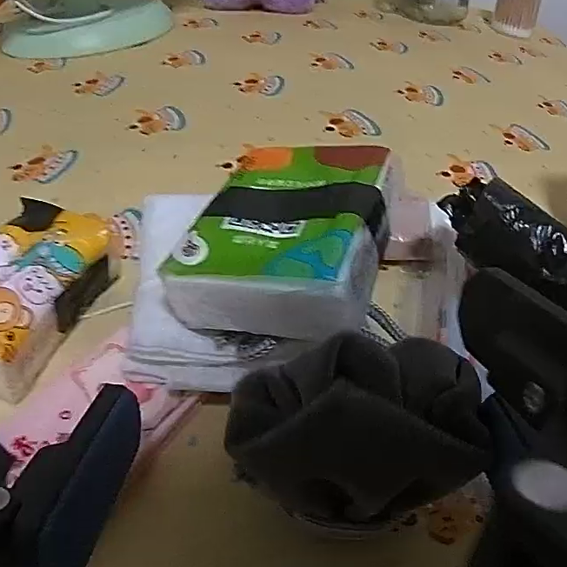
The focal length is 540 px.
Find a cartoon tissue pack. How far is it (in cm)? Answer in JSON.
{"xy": [8, 299], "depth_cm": 15.6}
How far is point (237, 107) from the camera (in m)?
0.33
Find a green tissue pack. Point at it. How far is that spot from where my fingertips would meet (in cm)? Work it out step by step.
Where the fingertips would meet: pixel (303, 391), depth ≈ 13.1 cm
Green tissue pack: pixel (277, 243), depth ≈ 14.5 cm
Ahead = object depth − fingertip depth = 14.5 − 13.1 = 1.4 cm
Right of the fingertips ≈ -0.7 cm
Down from the fingertips ≈ -3.7 cm
Distance = √(ahead² + right² + down²) = √(1.4² + (-0.7)² + (-3.7)²) = 4.0 cm
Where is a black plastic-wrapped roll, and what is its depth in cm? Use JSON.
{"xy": [551, 251], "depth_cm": 15.6}
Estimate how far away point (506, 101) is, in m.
0.39
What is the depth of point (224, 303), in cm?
14.3
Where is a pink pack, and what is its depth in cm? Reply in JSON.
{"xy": [56, 416], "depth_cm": 14.2}
